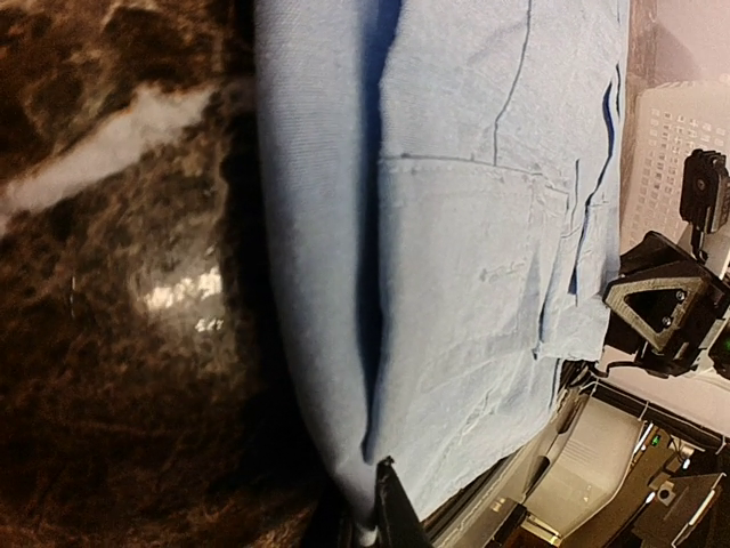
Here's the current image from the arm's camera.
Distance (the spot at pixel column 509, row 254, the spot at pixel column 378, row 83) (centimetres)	8
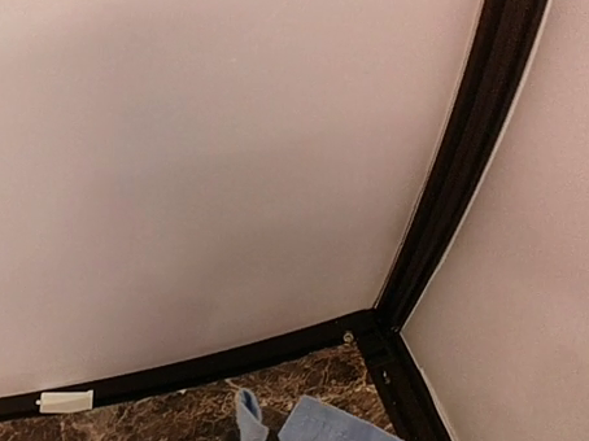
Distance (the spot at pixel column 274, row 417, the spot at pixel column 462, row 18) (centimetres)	38
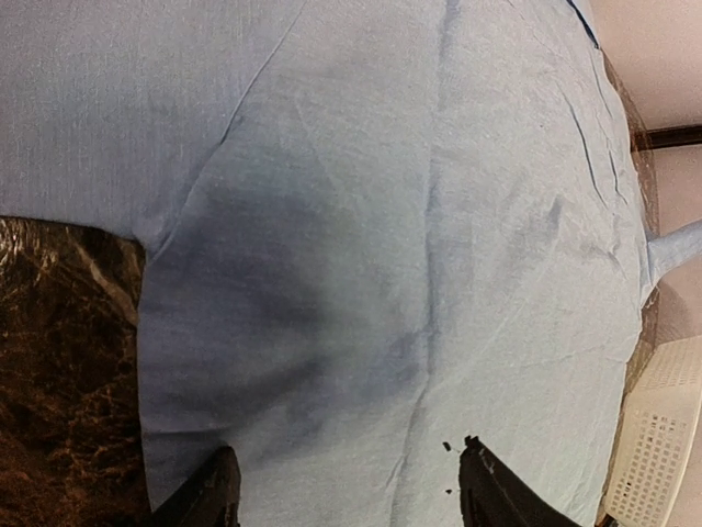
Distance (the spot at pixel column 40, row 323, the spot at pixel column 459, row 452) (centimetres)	16
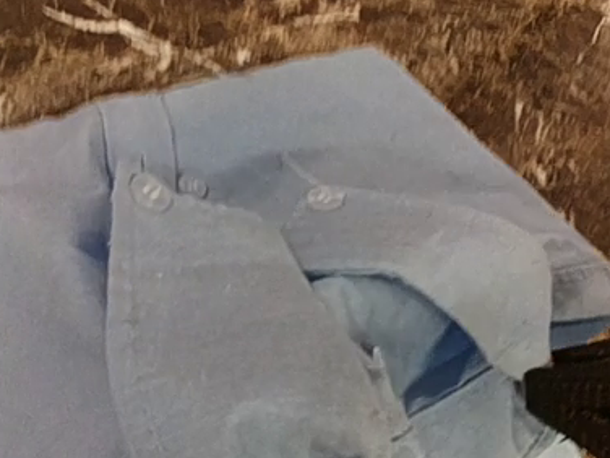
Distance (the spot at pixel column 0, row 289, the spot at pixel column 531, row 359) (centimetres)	19
